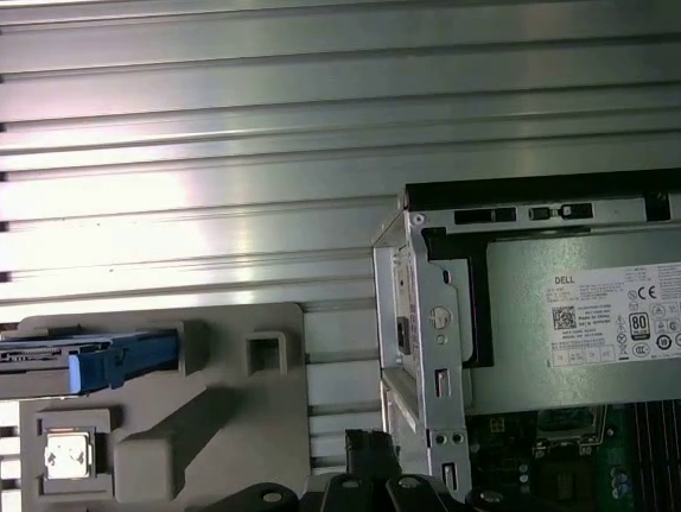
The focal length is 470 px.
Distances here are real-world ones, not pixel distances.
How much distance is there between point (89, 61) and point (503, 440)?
43.7 centimetres

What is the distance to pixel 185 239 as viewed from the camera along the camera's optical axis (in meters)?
0.37

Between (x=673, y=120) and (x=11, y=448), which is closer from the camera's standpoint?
(x=11, y=448)

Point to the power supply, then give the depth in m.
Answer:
[577,351], 0.207 m

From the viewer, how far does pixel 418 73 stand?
0.38m

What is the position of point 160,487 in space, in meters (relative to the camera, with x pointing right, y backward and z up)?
(-0.083, -0.212, -0.107)

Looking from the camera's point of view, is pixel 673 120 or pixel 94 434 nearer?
pixel 94 434

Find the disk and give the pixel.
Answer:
(19,359)

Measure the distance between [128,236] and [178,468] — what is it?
20.6cm

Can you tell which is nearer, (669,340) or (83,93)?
(669,340)

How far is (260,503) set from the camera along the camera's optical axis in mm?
98

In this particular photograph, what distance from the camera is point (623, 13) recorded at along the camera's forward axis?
39.1 centimetres

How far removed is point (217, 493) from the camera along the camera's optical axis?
0.35 m

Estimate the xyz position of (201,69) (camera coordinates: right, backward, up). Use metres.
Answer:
(-0.112, -0.381, 0.150)

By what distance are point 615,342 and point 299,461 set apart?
242 mm

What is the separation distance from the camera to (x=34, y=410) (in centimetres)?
34.6

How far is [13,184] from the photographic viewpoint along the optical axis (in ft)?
1.22

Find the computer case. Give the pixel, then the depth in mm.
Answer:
[422,339], 192 mm

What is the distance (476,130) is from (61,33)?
34.5cm

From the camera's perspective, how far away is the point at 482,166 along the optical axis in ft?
1.24

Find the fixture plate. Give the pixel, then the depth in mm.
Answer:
(198, 446), 280 mm
